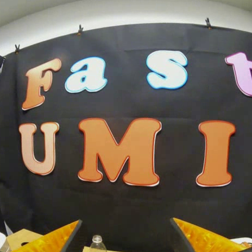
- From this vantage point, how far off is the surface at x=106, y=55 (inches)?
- ~33.7 in.
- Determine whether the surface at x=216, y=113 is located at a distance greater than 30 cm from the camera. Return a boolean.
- True
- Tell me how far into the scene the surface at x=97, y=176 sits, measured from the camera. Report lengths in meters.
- ~0.721 m.
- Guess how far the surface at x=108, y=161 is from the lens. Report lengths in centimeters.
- ~72.5 cm.
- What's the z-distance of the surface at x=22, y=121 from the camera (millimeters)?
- ~920 mm.
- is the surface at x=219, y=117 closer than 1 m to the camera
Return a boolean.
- True
